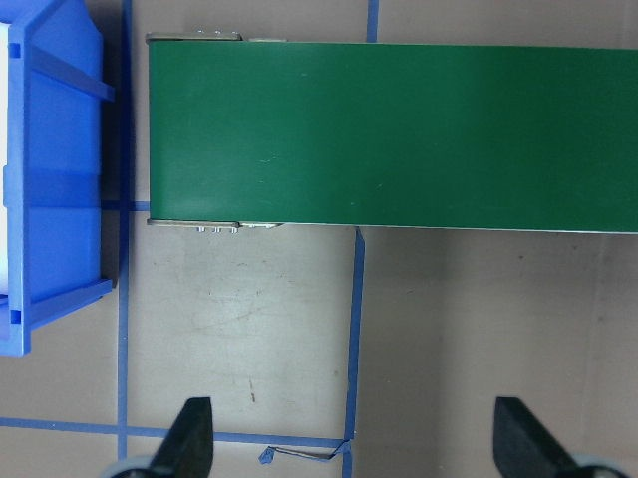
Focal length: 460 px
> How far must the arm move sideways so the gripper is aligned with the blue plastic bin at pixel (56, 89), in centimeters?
left by 22.7
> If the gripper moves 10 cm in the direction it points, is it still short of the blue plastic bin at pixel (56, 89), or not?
yes
